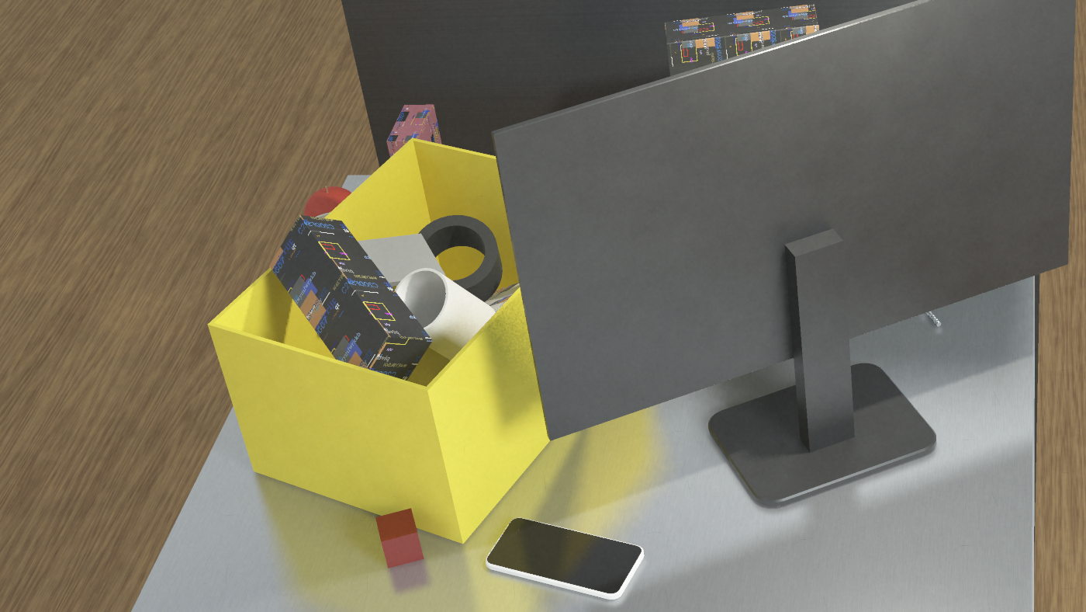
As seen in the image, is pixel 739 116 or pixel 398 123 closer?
pixel 739 116

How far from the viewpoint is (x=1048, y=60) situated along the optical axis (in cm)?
195.1

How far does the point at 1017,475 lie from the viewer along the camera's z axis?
2.045 m

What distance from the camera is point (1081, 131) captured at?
4214 millimetres

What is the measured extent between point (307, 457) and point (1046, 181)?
34.27 inches

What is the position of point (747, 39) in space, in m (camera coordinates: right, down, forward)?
(0.242, -0.314, 2.242)

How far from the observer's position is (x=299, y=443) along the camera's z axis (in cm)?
214.0

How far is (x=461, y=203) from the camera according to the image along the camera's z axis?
7.763ft

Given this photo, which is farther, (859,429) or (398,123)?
(398,123)

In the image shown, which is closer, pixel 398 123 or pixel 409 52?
pixel 398 123

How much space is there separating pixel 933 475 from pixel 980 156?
13.81 inches

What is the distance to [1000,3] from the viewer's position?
1890 mm

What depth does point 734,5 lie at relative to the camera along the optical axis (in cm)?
259.9

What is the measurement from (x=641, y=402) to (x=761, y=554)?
204 millimetres

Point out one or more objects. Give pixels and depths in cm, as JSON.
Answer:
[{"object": "mug", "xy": [455, 313], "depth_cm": 207.8}, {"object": "box", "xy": [348, 298], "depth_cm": 204.6}]

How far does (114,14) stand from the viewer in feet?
17.581

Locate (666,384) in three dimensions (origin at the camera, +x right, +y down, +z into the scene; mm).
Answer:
(132, 83, 2016)

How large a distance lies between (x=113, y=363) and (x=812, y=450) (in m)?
2.281
